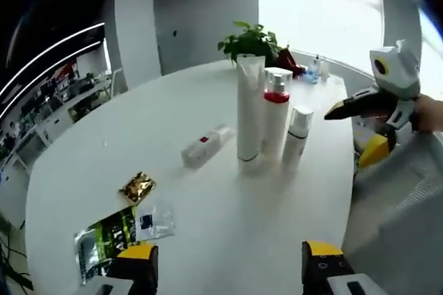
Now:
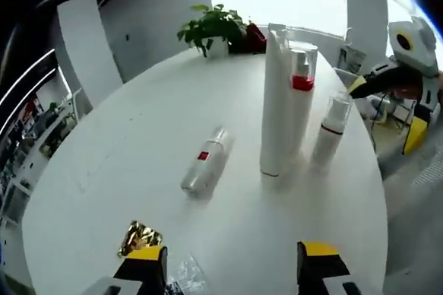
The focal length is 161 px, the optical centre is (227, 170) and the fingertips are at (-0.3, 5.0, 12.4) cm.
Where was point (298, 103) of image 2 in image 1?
[269, 112]
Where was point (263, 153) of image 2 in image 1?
[238, 140]
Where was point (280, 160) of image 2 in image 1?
[250, 150]
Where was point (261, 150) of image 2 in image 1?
[237, 141]
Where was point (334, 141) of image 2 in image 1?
[296, 144]
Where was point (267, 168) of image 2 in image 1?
[240, 154]
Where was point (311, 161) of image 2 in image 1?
[281, 160]
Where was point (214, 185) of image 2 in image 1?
[206, 160]
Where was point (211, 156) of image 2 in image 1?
[209, 141]
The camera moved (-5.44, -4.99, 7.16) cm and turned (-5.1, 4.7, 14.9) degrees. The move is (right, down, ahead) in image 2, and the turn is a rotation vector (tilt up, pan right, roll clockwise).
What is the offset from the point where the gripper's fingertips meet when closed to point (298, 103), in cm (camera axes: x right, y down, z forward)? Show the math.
Match in image 1: (269, 112)
Lens distortion: too large to triangulate
Depth by eye ≈ 15.2 cm
Right of the camera ≈ 7.6 cm
Down from the camera ≈ -7.3 cm
Offset = (right, down, depth) - fingertips = (7.6, -7.3, 15.2) - (-0.3, 5.0, 12.4) = (7.9, -12.3, 2.8) cm
Is that point where the fingertips would close? no
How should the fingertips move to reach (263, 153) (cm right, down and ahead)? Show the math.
Match in image 1: (238, 140)
Lens distortion: small
Without the rotation = (238, 140) rotated by (5.1, -4.7, -14.9) degrees = (215, 125)
Parallax in x = 215 - 263 = -48 px
Pixels from centre = 215 - 227 = -12 px
Depth = (focal length · move right - pixels from centre · move ahead) / parallax = (161 · (-5.44) - (-12) · 7.16) / (-48) = (-875.84 - (-85.92)) / (-48) = -789.92 / (-48) = 16.5 cm
Right of the camera = (x - centre x) · depth / focal length = (263 - 227) · 16.5 / 161 = 3.7 cm
Down from the camera = (y - centre y) · depth / focal length = (153 - 170) · 16.5 / 161 = -1.7 cm
Offset = (right, down, depth) - fingertips = (3.7, -1.7, 16.5) - (-0.3, 5.0, 12.4) = (4.0, -6.7, 4.1) cm
Is that point where the fingertips would close? no
